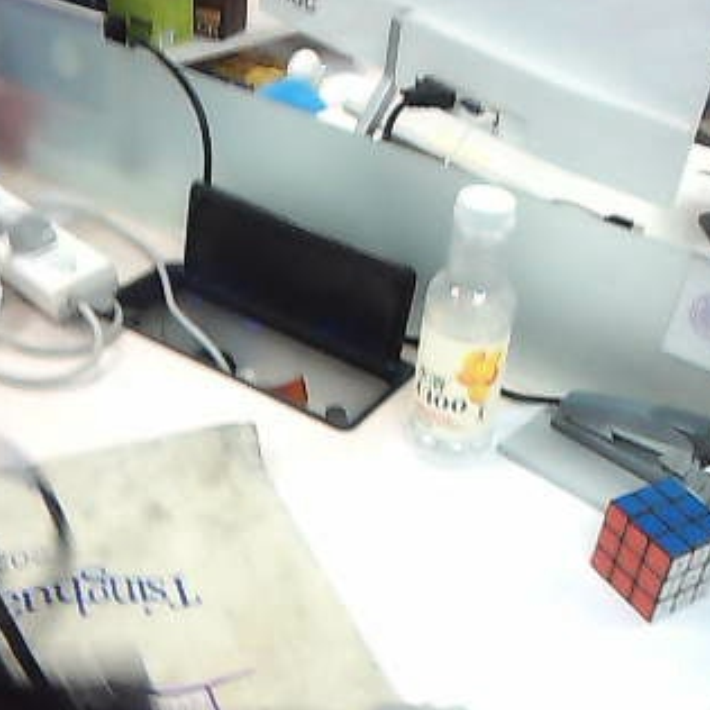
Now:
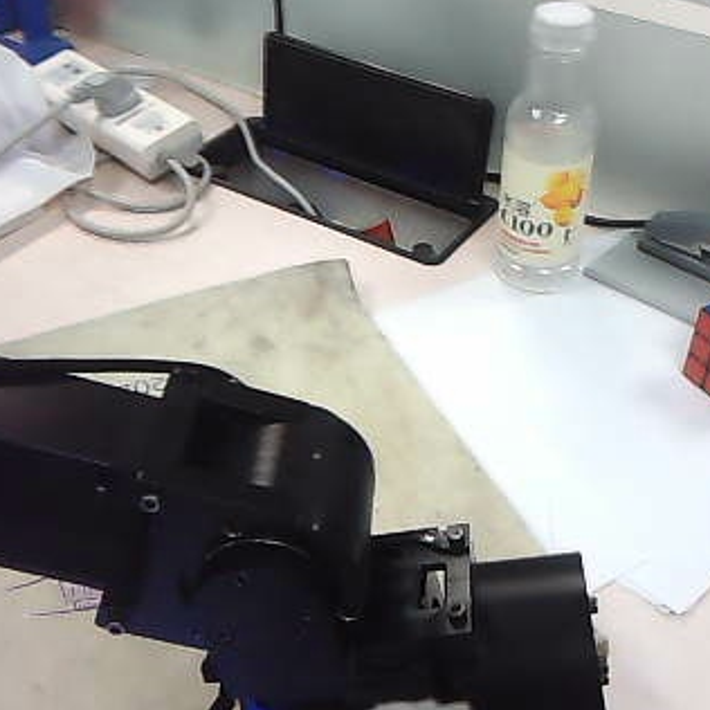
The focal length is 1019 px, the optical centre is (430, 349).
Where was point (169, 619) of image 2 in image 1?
moved
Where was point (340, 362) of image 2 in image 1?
[238, 538]
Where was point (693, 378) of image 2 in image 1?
[600, 570]
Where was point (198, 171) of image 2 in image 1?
[110, 316]
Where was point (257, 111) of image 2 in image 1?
[178, 256]
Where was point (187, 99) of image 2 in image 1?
[107, 238]
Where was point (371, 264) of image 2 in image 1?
[281, 426]
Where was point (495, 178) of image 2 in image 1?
[413, 344]
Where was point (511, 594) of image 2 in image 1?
moved
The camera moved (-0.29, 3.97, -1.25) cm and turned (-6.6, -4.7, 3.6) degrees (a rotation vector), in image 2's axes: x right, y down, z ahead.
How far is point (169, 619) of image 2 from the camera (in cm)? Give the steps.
Same point in image 1: it moved, so can't triangulate
Depth: about 28.9 cm
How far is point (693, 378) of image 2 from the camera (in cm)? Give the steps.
Same point in image 1: (600, 570)
Lens distortion: small
Without the rotation = (600, 570) rotated by (6.6, 4.7, -3.6) degrees = (694, 439)
Shift in y = 439 - 378 = 61 px
Pixels from centre = 439 - 349 = 90 px
Depth = (focal length * move down - pixels from centre * move ahead) / shift = (1019 * 3.97 - 90 * (-1.25)) / 61 = (4045.43 - (-112.5)) / 61 = 4157.93 / 61 = 68.2 cm
